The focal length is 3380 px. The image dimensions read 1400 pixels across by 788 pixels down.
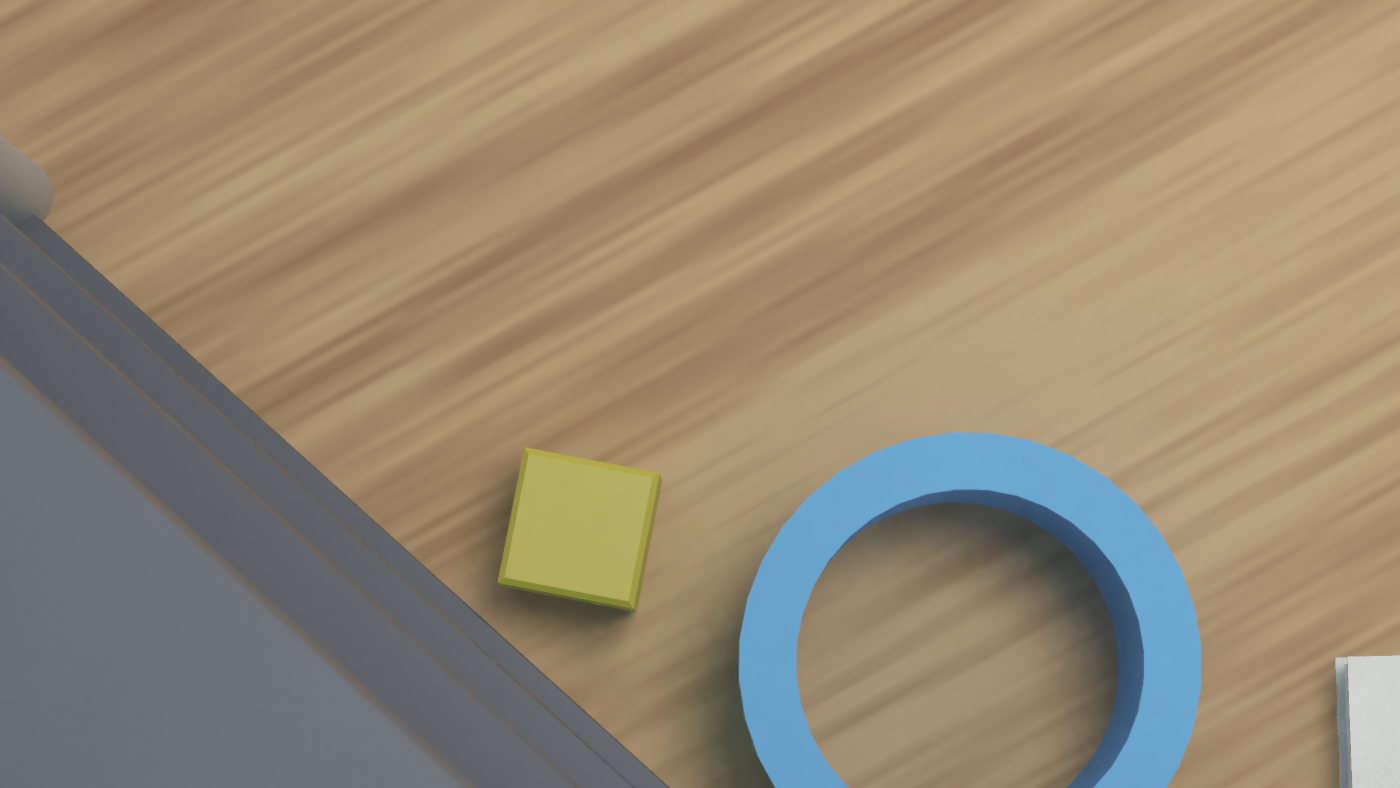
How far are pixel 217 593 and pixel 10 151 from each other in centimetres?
44.4

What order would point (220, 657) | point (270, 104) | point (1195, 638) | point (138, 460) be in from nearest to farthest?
point (220, 657)
point (138, 460)
point (1195, 638)
point (270, 104)

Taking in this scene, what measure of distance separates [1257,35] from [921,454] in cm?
14.0

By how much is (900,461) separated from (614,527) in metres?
0.067

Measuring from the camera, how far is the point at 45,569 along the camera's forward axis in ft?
1.074

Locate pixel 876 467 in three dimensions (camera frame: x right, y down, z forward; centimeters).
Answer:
(3.9, 1.6, 74.1)

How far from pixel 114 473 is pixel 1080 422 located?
48.4cm

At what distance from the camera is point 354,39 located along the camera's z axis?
31.48 inches

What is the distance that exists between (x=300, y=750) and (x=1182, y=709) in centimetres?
43.6

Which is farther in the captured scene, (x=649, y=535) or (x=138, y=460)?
(x=649, y=535)

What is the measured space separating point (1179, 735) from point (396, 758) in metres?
0.433

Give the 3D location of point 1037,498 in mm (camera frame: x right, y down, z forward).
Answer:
(74, 23, 740)

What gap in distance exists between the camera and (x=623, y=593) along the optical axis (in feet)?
2.481

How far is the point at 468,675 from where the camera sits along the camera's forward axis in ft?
2.049

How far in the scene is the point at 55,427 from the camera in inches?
12.94

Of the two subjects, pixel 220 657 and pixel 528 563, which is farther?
pixel 528 563

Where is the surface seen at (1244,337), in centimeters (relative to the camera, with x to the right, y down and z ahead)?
(12.7, -1.3, 79.2)

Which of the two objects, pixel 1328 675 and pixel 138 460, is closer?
pixel 138 460

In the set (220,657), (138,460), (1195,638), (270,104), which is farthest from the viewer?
(270,104)

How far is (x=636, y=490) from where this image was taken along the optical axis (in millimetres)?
758

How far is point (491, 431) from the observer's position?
2.595 feet

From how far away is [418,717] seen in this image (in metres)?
0.475

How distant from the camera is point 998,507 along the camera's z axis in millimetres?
786
